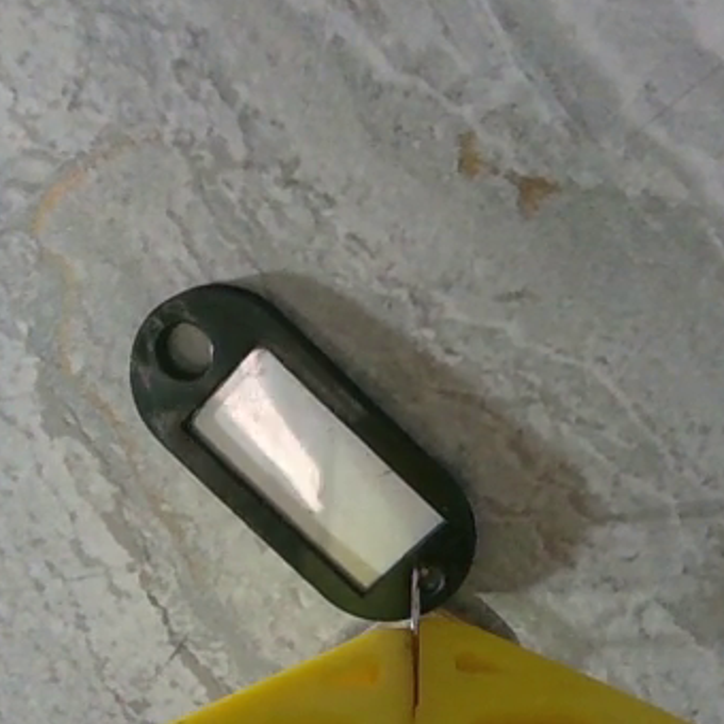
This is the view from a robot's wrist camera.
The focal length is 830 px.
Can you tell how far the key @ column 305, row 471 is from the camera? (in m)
About 0.102 metres.

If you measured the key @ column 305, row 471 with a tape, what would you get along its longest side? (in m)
About 0.049 metres.

